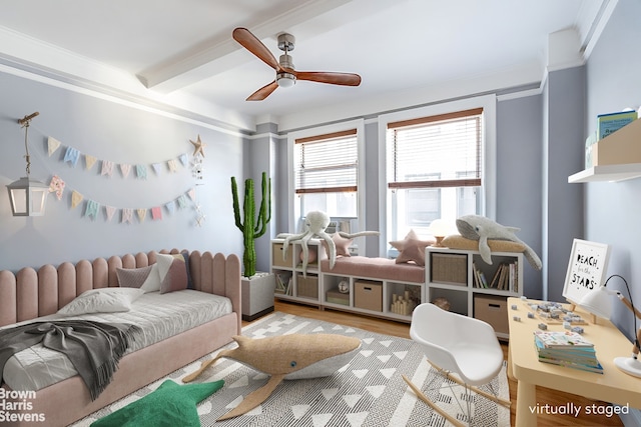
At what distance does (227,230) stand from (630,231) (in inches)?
160

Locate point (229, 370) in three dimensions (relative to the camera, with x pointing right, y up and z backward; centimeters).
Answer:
(-68, -119, -224)

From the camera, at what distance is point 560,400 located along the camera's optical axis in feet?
6.18

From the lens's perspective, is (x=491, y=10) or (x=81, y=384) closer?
(x=81, y=384)

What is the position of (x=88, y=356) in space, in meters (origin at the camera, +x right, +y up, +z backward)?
(-1.40, -0.86, -1.79)

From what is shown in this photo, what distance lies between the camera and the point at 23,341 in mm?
1773

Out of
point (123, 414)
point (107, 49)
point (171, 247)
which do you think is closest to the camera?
point (123, 414)

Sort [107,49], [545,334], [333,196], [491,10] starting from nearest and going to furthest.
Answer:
1. [545,334]
2. [491,10]
3. [107,49]
4. [333,196]

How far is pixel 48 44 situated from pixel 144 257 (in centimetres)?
205

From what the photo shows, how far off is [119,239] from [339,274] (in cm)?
236

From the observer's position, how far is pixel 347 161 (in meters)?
4.17

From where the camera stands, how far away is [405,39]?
99.4 inches

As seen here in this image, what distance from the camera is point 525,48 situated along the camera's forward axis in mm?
2693

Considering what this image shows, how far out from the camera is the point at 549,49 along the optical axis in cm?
245

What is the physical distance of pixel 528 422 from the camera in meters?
1.19

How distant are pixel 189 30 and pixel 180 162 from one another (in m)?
1.70

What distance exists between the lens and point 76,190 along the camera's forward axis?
2.77 meters

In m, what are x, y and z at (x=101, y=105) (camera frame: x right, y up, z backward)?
(-2.17, 1.07, -2.95)

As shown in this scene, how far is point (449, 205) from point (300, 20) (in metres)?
2.50

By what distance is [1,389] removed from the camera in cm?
153

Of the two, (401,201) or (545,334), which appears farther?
(401,201)

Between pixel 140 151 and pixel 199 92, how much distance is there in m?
1.02

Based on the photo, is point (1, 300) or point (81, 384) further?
point (1, 300)
